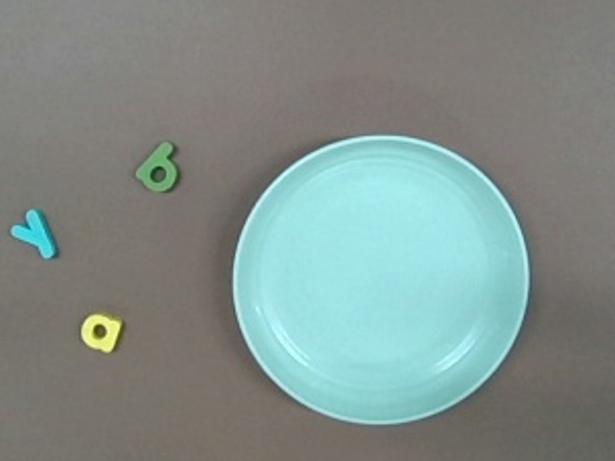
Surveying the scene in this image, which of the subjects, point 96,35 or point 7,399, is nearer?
point 96,35

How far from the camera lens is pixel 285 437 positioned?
22.61 inches

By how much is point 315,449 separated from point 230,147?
0.227 m

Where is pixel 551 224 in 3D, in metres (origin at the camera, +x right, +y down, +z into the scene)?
(0.170, -0.004, 0.545)

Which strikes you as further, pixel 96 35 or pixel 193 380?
pixel 193 380

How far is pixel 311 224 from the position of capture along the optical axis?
1.774 feet

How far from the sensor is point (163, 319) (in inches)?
22.05

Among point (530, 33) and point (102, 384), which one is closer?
point (530, 33)

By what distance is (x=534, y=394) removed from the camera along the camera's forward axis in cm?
56.6

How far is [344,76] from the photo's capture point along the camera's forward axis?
0.529 m

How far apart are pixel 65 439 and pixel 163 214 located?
182mm

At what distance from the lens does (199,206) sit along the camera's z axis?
0.546m

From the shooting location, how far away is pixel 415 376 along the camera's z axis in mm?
559

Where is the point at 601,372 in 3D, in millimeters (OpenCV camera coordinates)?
(213, 102, 563)

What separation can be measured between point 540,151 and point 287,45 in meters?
0.188

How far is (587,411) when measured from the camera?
0.568 meters

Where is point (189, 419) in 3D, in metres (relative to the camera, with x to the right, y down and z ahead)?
(-0.085, 0.136, 0.573)

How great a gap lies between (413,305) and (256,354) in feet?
0.374

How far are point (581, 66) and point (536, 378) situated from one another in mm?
223

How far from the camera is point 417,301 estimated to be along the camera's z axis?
552 millimetres

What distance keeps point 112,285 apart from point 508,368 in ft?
0.943
